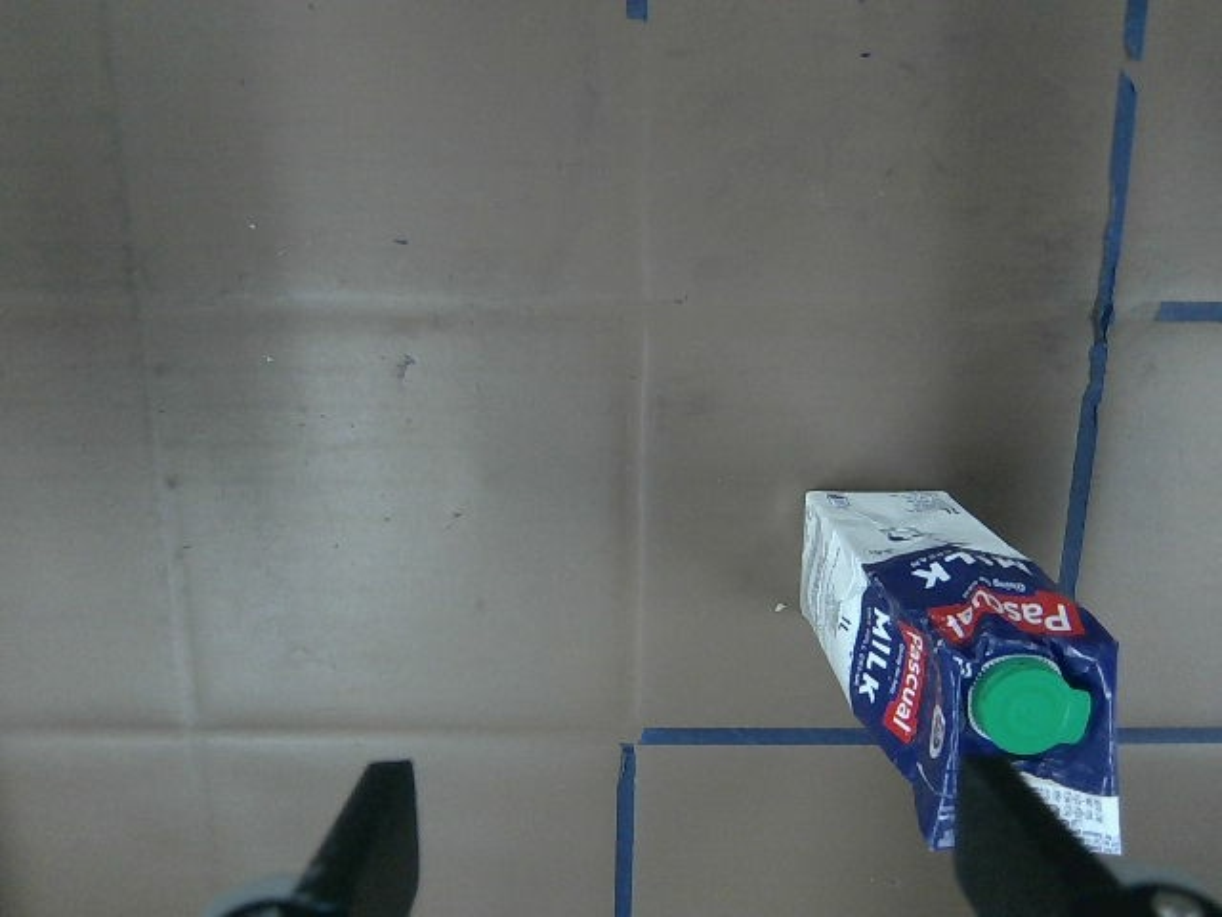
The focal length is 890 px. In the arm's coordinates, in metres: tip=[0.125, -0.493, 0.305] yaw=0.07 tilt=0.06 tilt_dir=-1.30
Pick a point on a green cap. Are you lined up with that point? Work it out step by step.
Green cap: at (1024, 707)
Where the gripper would land: (635, 480)
Gap right in the image ≈ 0.119 m
Gap up in the image ≈ -0.043 m
Image right, in the arm's axes = (cos(yaw), sin(yaw)) = (cos(0.07), sin(0.07)) = (0.998, 0.070)
Image up, in the arm's axes = (-sin(yaw), cos(yaw)) = (-0.070, 0.998)
Move = gap right · image right + gap up · image up = 0.119 · (0.998, 0.070) + (-0.043) · (-0.070, 0.998) = (0.122, -0.035) m
Goal = tip + move = (0.125, -0.493) + (0.122, -0.035) = (0.247, -0.528) m
Length of the move = √(0.122² + (-0.035)²) = 0.127 m
Lined up (within 0.02 m)? 0.127 ≥ 0.02, so no
